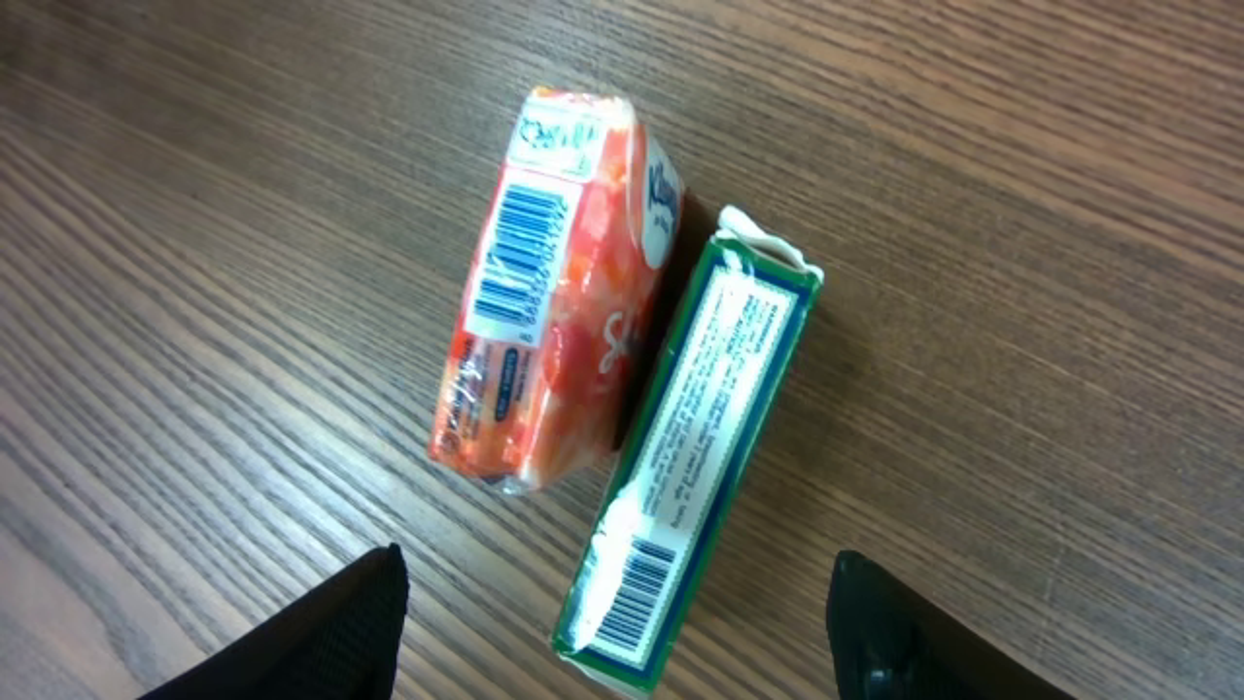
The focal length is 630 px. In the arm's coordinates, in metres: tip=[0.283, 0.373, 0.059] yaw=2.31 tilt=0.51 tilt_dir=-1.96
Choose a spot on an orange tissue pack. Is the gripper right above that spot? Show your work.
Orange tissue pack: at (554, 292)
Where the gripper would land: (655, 523)
Offset right in the picture ≈ -0.015 m
Offset up in the picture ≈ 0.045 m
Picture right, in the arm's axes = (cos(yaw), sin(yaw)) = (cos(2.31), sin(2.31)) = (-0.674, 0.739)
Picture up, in the arm's axes = (-sin(yaw), cos(yaw)) = (-0.739, -0.674)
Move = offset right × picture right + offset up × picture up = -0.015 × (-0.674, 0.739) + 0.045 × (-0.739, -0.674) = (-0.023, -0.041) m
New position = tip + move = (0.283, 0.373) + (-0.023, -0.041) = (0.260, 0.332) m
Length of the move = √((-0.023)² + (-0.041)²) = 0.047 m
Lined up (within 0.02 m)? 0.047 ≥ 0.02, so no
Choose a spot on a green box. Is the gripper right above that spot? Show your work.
Green box: at (692, 457)
Where the gripper would land: (655, 523)
Offset right in the picture ≈ 0.008 m
Offset up in the picture ≈ 0.013 m
Picture right, in the arm's axes = (cos(yaw), sin(yaw)) = (cos(2.31), sin(2.31)) = (-0.674, 0.739)
Picture up, in the arm's axes = (-sin(yaw), cos(yaw)) = (-0.739, -0.674)
Move = offset right × picture right + offset up × picture up = 0.008 × (-0.674, 0.739) + 0.013 × (-0.739, -0.674) = (-0.015, -0.003) m
New position = tip + move = (0.283, 0.373) + (-0.015, -0.003) = (0.268, 0.370) m
Length of the move = √((-0.015)² + (-0.003)²) = 0.015 m
Lined up (within 0.02 m)? 0.015 < 0.02, so yes
